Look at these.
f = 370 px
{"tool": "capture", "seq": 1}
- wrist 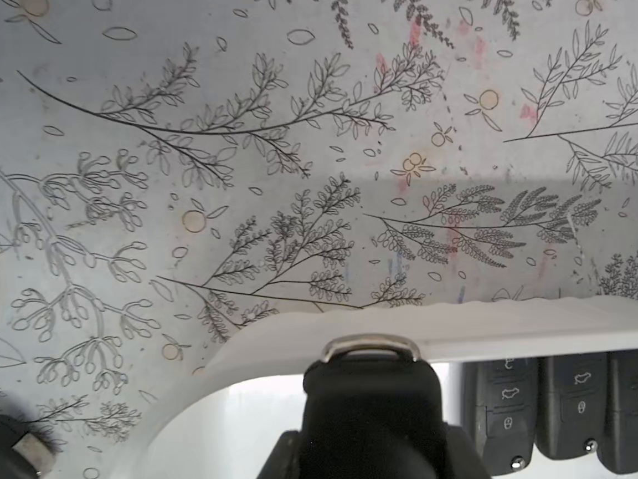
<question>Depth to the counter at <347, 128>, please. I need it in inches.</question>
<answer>~6.2 in</answer>
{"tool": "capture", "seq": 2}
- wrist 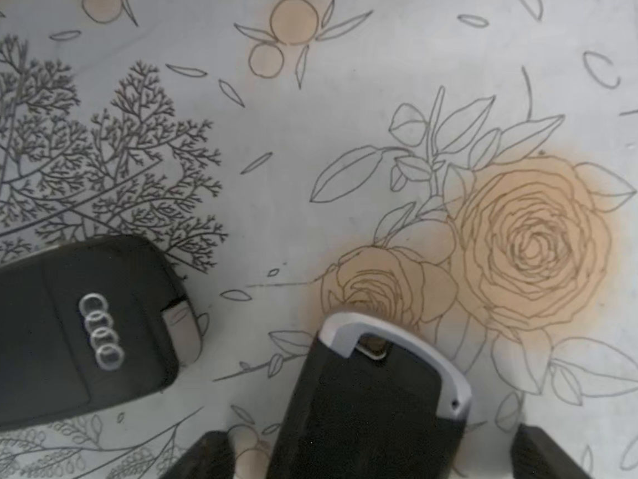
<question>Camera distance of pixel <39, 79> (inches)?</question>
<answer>~4.0 in</answer>
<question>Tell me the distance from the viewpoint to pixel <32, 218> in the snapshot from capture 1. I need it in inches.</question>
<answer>~6.4 in</answer>
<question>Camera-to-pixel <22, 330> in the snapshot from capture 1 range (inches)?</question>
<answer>~6.7 in</answer>
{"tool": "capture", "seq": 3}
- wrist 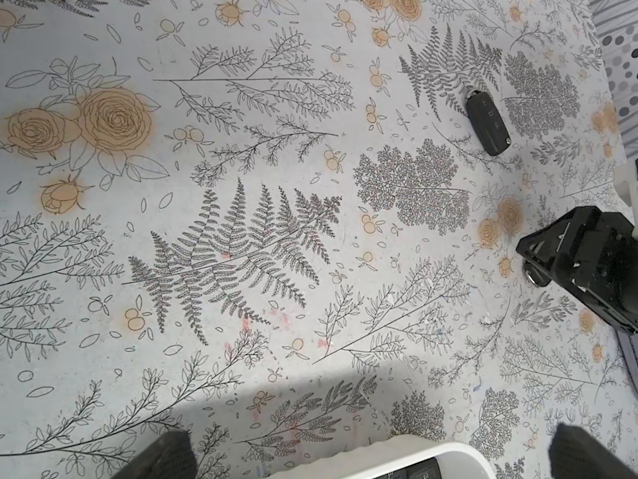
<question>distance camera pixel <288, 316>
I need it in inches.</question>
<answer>~11.4 in</answer>
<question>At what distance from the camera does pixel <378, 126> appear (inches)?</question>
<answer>~13.4 in</answer>
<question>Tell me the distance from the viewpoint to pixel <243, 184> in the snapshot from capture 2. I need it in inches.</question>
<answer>~3.8 in</answer>
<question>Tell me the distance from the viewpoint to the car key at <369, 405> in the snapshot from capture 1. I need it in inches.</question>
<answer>~3.1 in</answer>
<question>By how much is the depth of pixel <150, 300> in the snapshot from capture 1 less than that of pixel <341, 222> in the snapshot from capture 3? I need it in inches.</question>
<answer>5.7 in</answer>
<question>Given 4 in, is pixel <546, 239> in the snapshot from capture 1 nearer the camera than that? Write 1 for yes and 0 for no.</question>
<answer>0</answer>
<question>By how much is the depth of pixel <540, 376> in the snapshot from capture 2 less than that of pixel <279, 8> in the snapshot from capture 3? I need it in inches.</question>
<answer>9.1 in</answer>
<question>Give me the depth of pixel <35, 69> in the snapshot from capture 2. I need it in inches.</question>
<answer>~4.0 in</answer>
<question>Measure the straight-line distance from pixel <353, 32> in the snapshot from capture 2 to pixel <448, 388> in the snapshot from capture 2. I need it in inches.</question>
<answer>~3.3 in</answer>
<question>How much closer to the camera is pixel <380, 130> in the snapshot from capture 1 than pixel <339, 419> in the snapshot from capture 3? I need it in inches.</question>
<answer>5.3 in</answer>
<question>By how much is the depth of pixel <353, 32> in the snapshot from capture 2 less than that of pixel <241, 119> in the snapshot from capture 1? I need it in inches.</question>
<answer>2.7 in</answer>
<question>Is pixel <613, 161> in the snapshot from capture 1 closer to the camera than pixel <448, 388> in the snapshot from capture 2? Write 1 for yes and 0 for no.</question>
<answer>0</answer>
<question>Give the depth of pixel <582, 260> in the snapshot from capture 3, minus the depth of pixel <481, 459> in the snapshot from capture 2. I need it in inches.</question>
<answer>7.5 in</answer>
